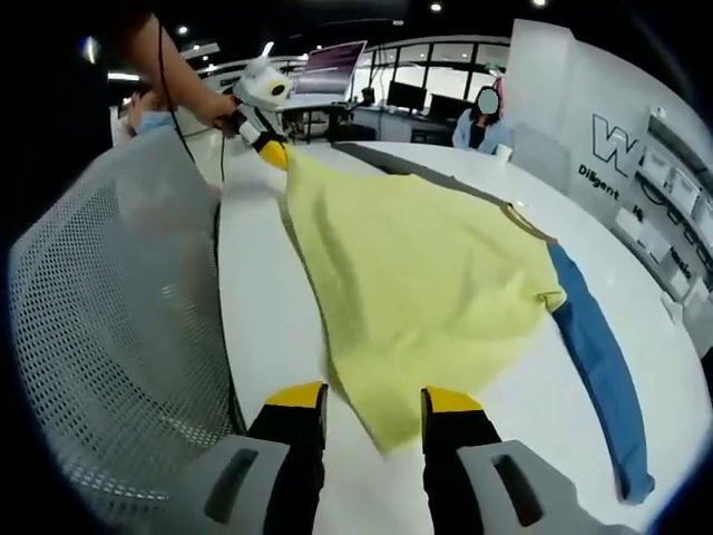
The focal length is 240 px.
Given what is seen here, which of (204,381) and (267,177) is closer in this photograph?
(204,381)

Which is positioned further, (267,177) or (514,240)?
(267,177)

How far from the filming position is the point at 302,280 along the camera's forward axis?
201 mm

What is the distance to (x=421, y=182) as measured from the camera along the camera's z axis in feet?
1.284

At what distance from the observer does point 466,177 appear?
50.0cm

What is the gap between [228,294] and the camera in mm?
179

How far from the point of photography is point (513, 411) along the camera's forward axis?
0.128 metres

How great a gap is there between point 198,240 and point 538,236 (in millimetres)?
491

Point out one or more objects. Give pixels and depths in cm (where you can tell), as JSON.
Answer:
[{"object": "white mesh chair", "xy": [110, 334]}, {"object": "yellow garment", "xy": [425, 268], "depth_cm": 22.5}, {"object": "blue sleeve", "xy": [597, 357]}]

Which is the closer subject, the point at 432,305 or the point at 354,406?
the point at 354,406

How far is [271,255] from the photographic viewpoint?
0.221 metres

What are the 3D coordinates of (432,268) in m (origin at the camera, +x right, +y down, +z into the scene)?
(0.062, -0.010, 0.227)

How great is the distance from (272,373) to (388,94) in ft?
10.059

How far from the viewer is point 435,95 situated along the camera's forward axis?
2.882 metres

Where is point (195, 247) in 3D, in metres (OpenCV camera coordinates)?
(-0.182, -0.032, 0.195)

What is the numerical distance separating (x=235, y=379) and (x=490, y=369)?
18.2cm

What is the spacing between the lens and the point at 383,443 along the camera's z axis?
0.112 m

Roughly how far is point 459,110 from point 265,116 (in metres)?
3.459
